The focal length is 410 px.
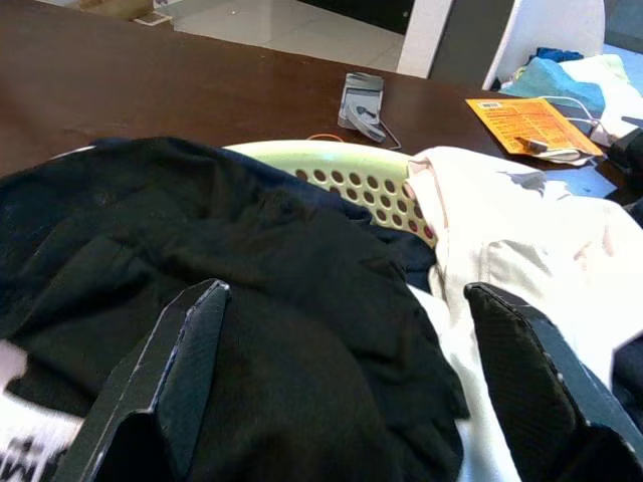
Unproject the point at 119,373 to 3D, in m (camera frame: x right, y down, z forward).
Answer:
(-0.036, 0.024, 0.071)

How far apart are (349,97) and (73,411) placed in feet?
1.625

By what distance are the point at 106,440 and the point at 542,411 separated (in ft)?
0.238

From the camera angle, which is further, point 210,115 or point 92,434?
point 210,115

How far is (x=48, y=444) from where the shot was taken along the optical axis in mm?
116

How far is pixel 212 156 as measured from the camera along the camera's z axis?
0.679 ft

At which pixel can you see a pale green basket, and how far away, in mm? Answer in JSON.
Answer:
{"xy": [347, 171], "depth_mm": 291}

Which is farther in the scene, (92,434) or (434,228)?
(434,228)

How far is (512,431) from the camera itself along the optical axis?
0.270ft

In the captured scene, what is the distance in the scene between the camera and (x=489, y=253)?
201mm

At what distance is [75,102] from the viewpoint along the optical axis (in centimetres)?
48.7

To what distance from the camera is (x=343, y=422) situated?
89mm

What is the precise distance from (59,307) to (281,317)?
62mm

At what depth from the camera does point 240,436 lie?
0.288 ft

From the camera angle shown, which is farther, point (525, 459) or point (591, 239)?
point (591, 239)

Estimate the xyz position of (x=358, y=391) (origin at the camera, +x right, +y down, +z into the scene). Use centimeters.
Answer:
(0.8, 3.7, 9.8)

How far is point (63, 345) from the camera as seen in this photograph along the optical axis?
0.109 metres

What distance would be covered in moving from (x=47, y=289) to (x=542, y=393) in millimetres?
129
